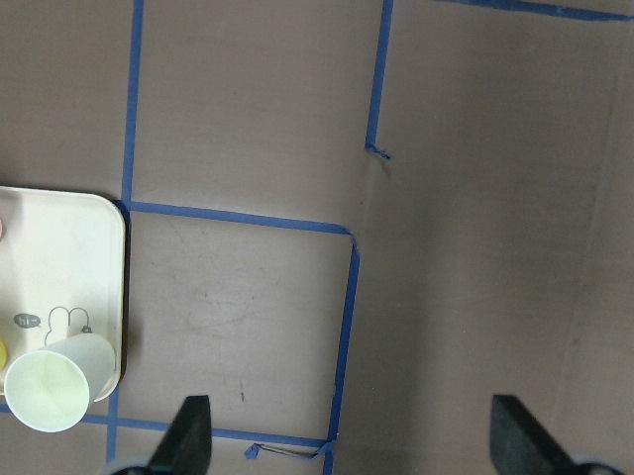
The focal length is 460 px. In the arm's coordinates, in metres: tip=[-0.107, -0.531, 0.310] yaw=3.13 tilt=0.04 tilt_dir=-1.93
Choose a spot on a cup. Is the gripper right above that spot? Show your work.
Cup: pixel (53, 381)
Spot straight below the gripper: (329, 271)
Offset right in the picture ≈ -0.286 m
Offset up in the picture ≈ -0.103 m
Picture right, in the arm's axes = (cos(yaw), sin(yaw)) = (cos(3.13), sin(3.13)) = (-1.000, 0.012)
Picture up, in the arm's axes = (-sin(yaw), cos(yaw)) = (-0.012, -1.000)
Move = offset right · picture right + offset up · picture up = -0.286 · (-1.000, 0.012) + (-0.103) · (-0.012, -1.000) = (0.287, 0.100) m
Target = tip + move = (-0.107, -0.531) + (0.287, 0.100) = (0.180, -0.431) m
Distance to move = √(0.287² + 0.100²) = 0.304 m
Lined up (within 0.02 m)? 0.304 ≥ 0.02, so no
